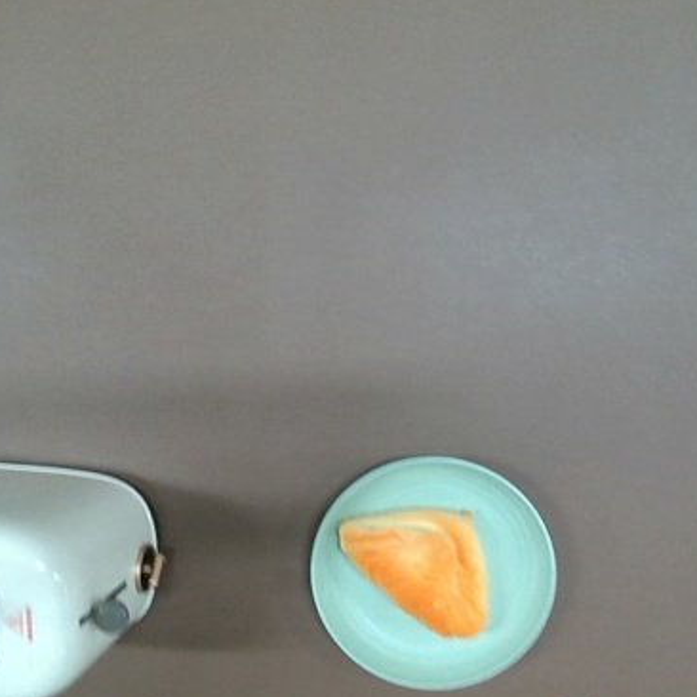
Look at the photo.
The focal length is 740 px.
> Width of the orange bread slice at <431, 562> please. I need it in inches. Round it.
4
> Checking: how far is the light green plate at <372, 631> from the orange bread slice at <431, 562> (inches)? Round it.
4
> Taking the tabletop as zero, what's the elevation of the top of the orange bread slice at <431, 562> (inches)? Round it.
2
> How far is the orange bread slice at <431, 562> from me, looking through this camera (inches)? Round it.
23
